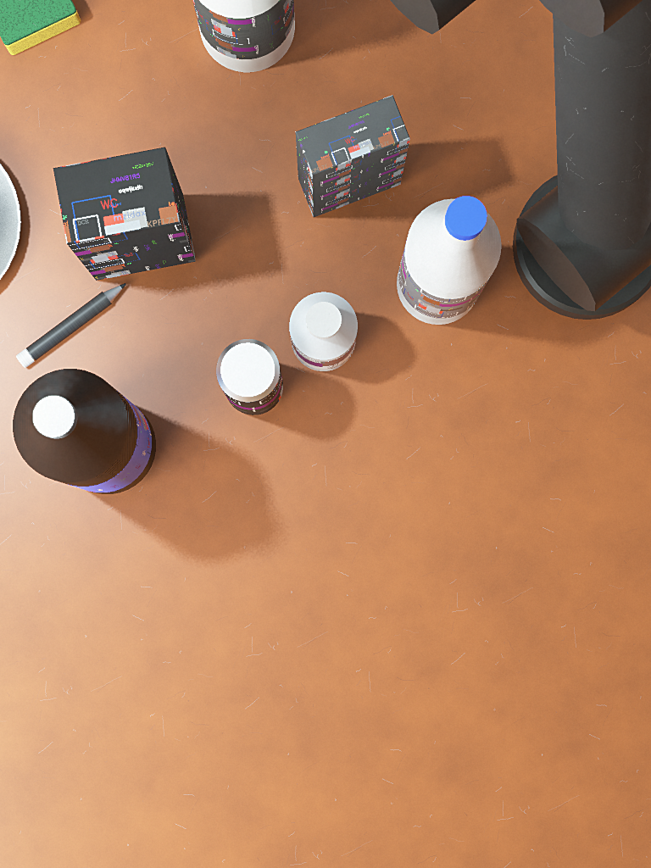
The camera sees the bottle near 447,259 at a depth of 132 cm.
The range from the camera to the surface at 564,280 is 145 cm.
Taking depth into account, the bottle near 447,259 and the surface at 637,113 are 22 cm apart.
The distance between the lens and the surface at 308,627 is 152 cm.
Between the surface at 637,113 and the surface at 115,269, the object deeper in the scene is the surface at 115,269.
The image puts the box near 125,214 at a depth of 137 cm.
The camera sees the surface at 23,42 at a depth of 154 cm.
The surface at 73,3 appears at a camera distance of 153 cm.
